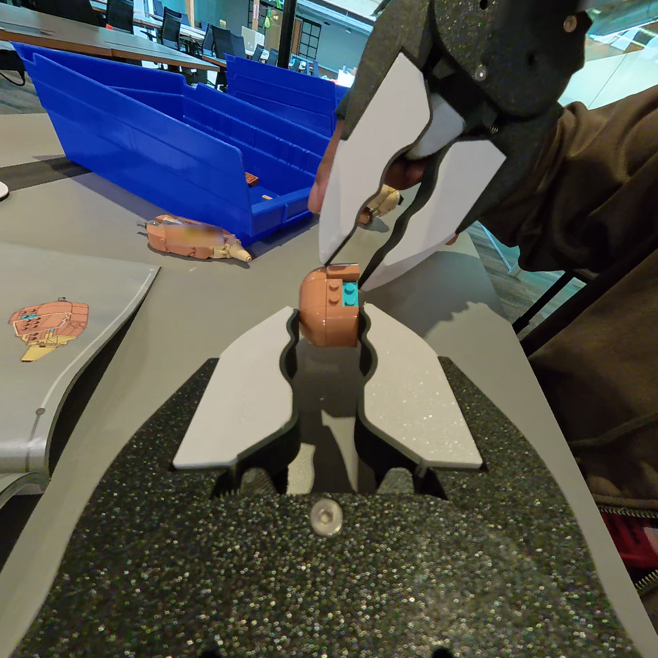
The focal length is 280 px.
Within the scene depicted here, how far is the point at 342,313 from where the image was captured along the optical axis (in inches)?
5.30

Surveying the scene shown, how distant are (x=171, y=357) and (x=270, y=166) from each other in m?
0.365

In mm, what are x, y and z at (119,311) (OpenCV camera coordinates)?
(-149, -13, 197)

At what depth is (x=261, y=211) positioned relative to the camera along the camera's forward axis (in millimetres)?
278

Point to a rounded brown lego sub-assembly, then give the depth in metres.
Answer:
(322, 320), 0.134 metres

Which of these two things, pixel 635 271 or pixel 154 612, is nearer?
pixel 154 612

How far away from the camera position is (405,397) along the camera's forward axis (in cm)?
7.9

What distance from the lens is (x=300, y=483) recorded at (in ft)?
0.516

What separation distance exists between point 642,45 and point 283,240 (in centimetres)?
511.7

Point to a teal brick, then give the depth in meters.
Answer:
(349,293), 0.142 meters

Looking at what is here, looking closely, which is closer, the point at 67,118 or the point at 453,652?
the point at 453,652

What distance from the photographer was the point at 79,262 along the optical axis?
0.227 meters

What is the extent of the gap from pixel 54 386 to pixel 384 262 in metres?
0.171

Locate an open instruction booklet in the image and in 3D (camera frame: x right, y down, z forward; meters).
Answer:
(53,327), at (-0.166, -0.001, 0.167)

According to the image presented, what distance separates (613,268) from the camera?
279 millimetres

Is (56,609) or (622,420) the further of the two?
(622,420)

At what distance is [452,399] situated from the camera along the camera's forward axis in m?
0.078

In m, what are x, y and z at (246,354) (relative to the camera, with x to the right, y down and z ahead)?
(-0.028, 0.009, 0.095)

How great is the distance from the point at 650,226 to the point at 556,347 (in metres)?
0.135

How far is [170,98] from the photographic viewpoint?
42.1cm
